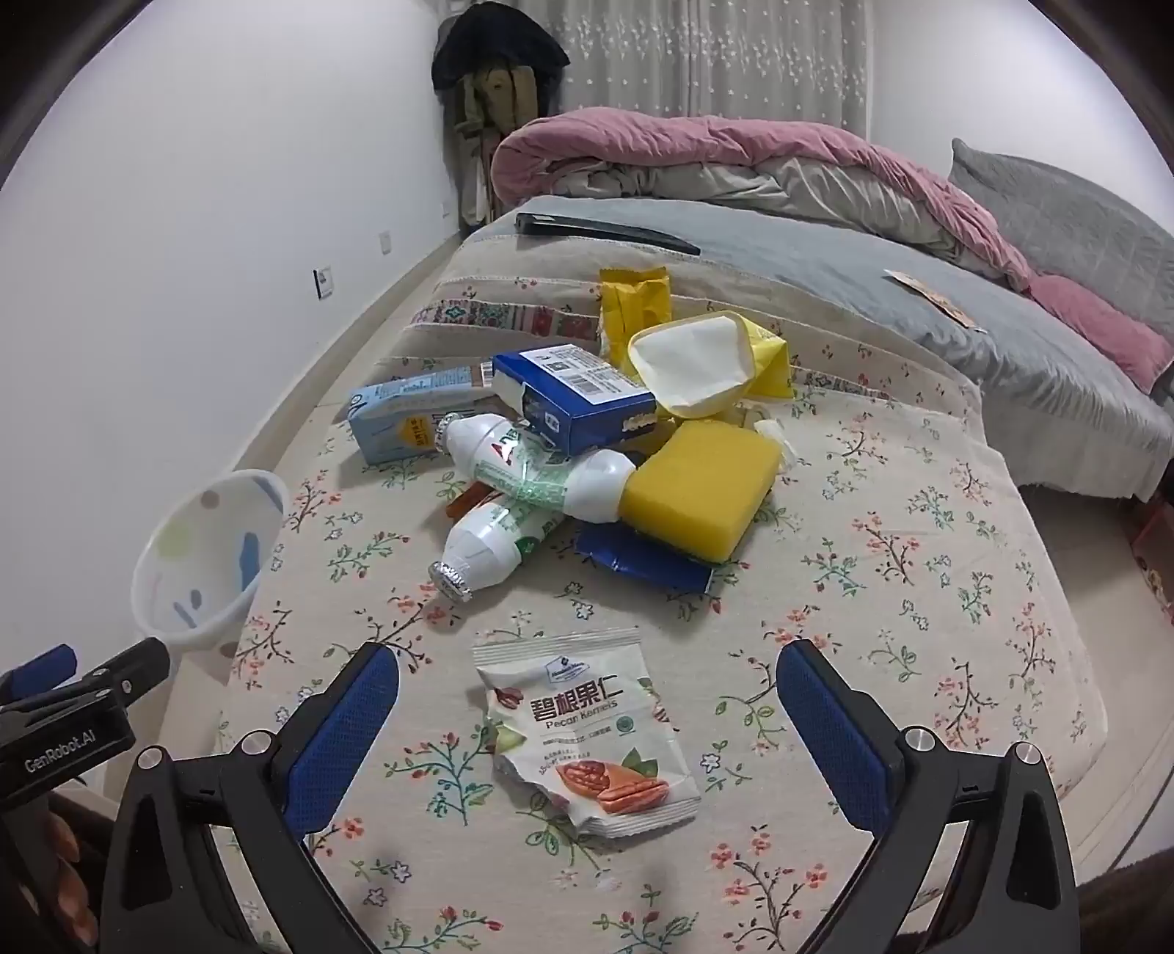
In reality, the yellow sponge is 5.9 centimetres wide.
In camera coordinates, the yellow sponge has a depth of 21.1 centimetres.
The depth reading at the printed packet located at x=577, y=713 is 18.6 centimetres.
